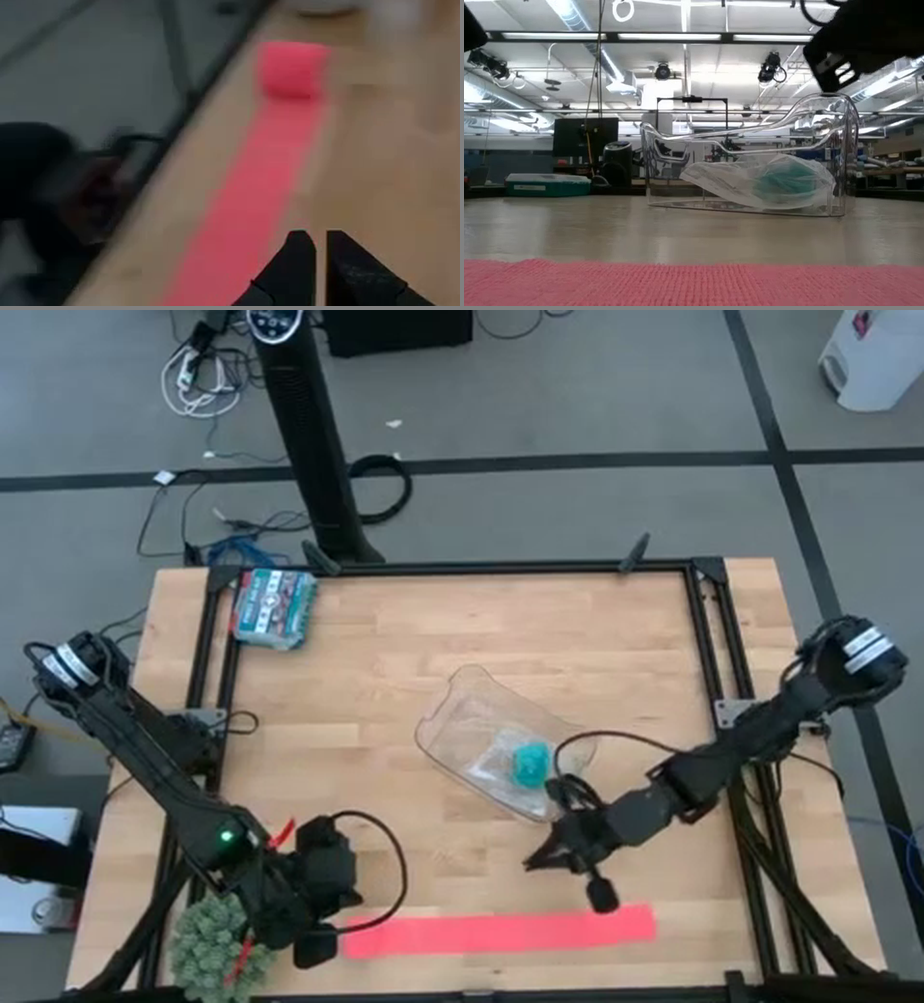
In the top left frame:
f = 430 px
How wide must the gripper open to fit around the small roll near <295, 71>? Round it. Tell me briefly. Roughly 5 cm.
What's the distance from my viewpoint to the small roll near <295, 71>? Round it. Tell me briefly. Close to 34 cm.
